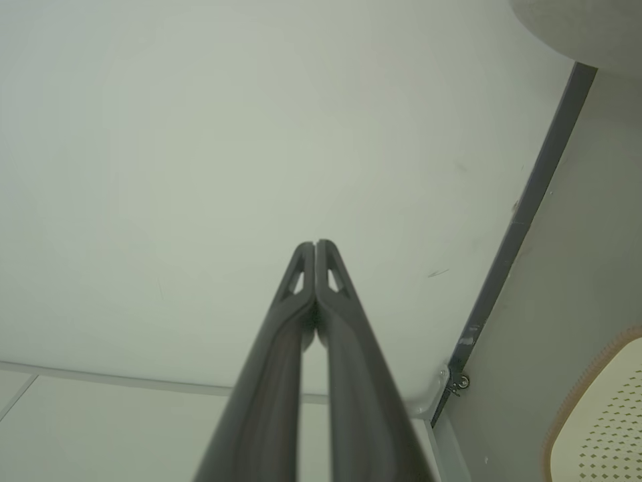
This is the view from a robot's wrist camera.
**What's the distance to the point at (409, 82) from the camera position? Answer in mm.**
636 millimetres

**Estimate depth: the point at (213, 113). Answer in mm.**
641 millimetres

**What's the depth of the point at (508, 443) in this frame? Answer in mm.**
759 millimetres

